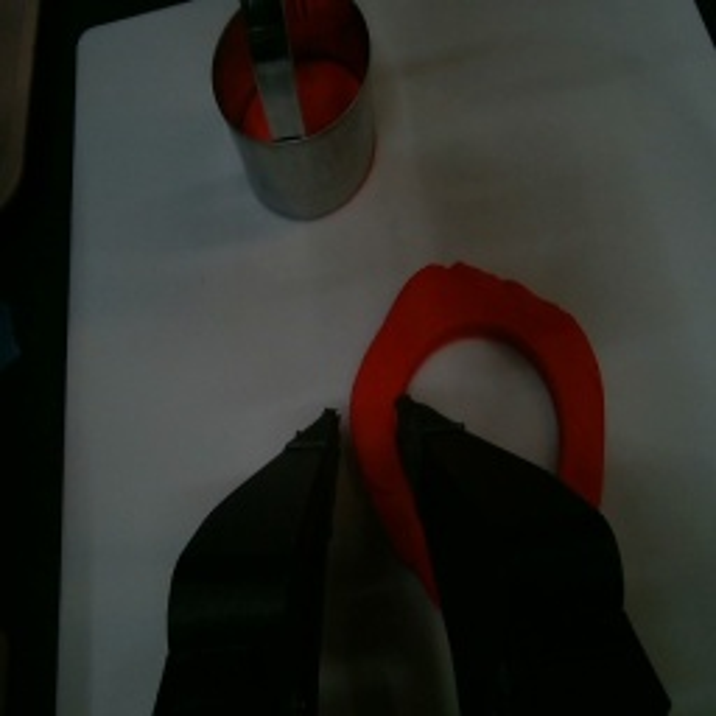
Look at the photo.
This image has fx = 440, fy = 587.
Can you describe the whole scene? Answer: A dark two-fingered gripper reaches over a pale, flat board, with one finger on each side of part of a soft-looking red ring. Farther up the board stands a round metal cutter with a strap handle and red material inside it. The lighting is dim.
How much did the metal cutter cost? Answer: The photo can't tell that.
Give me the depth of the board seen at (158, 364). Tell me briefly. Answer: I'd estimate 16.0 centimetres.
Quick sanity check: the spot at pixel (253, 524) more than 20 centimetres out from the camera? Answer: No
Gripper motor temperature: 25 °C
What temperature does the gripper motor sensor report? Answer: 25 °C
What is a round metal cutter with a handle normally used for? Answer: It is normally used to cut circles out of dough or similar soft material.
